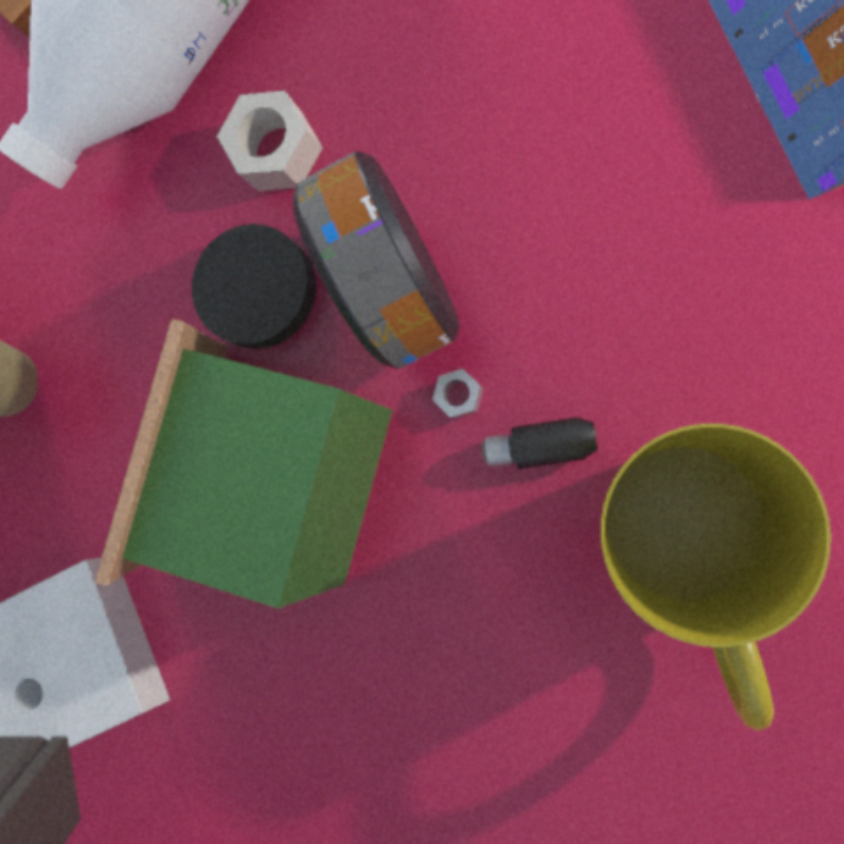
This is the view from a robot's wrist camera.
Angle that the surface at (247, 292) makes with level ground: 0°
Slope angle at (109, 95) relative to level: 68°
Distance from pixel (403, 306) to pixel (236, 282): 0.12 m
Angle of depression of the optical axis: 75°
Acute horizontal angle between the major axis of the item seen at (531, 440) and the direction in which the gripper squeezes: 8°
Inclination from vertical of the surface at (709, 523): 90°
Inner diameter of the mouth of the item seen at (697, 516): 0.07 m
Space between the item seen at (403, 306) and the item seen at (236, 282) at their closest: 0.02 m
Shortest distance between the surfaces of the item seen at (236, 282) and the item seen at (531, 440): 0.11 m
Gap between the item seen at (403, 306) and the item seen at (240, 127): 0.03 m
